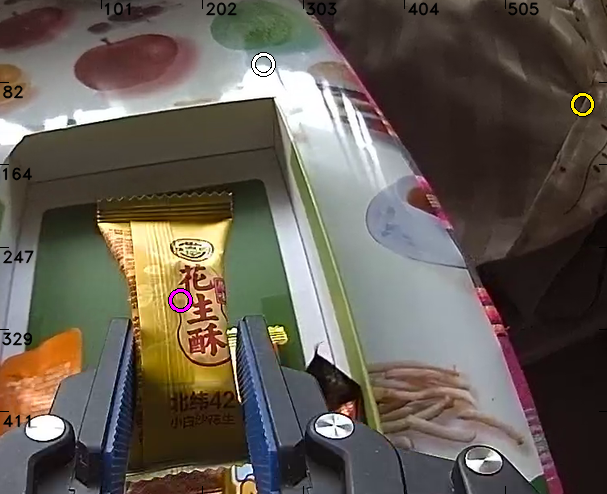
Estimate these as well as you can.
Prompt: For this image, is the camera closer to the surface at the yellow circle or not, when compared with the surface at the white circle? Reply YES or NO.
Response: NO.

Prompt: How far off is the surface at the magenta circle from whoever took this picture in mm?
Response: About 116 millimeters.

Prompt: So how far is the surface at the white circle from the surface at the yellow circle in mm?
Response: About 366 millimeters.

